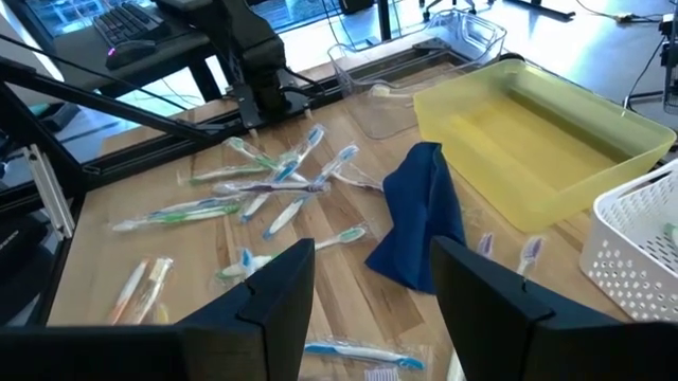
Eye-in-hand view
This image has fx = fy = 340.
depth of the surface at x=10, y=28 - 247.5 cm.
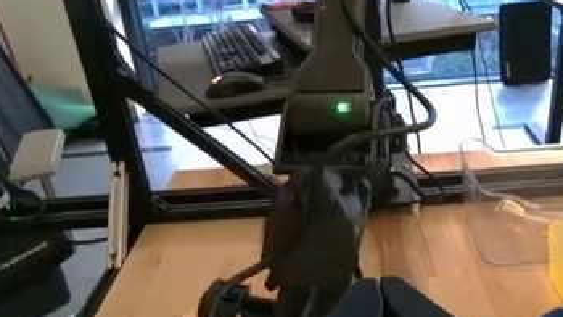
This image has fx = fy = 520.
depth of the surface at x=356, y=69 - 41.1 cm.
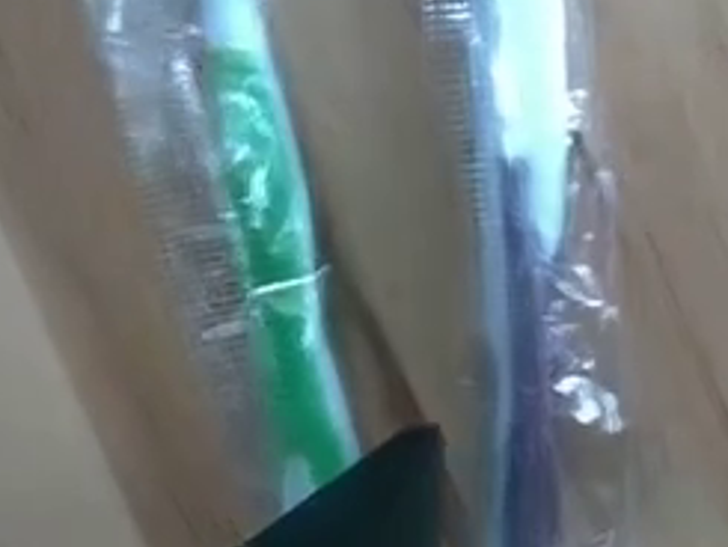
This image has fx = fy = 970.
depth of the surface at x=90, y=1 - 12.8 cm.
